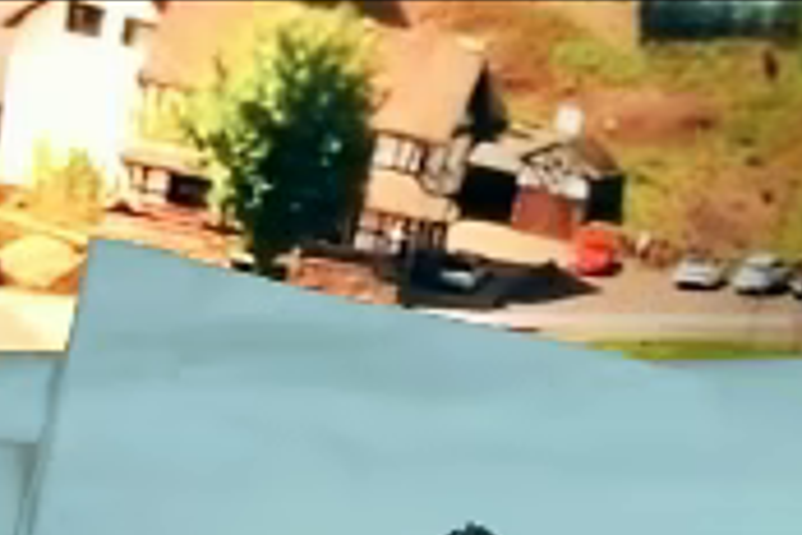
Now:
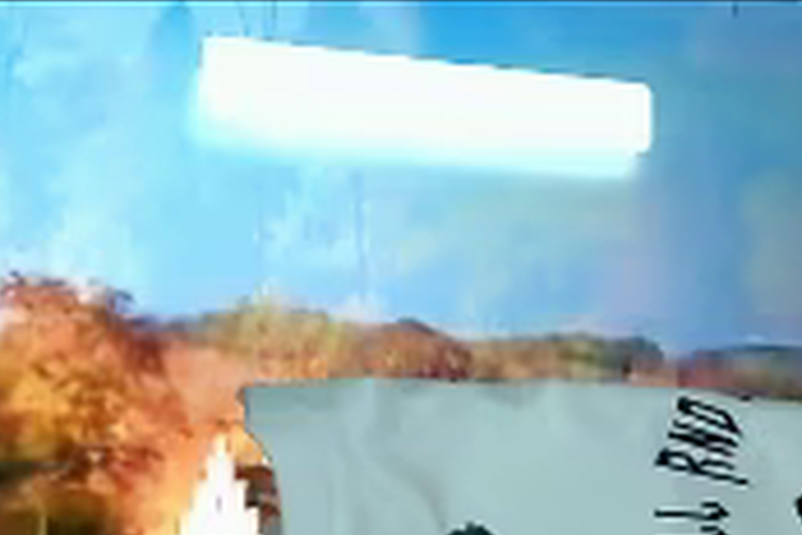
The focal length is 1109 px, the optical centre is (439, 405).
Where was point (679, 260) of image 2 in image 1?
out of view
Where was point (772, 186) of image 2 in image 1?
out of view
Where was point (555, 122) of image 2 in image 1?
out of view
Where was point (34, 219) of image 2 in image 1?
out of view
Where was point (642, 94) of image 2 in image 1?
out of view
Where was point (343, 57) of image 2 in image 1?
out of view
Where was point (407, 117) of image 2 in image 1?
out of view
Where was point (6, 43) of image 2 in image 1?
out of view
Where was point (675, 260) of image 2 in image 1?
out of view
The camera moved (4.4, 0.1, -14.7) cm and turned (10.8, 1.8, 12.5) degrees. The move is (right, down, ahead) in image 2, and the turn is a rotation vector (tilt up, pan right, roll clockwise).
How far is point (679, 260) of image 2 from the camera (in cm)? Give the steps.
Same point in image 1: out of view, so can't triangulate
Depth by eye ≈ 48.6 cm
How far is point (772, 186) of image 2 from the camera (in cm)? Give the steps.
Same point in image 1: out of view, so can't triangulate
Depth by eye ≈ 50.3 cm
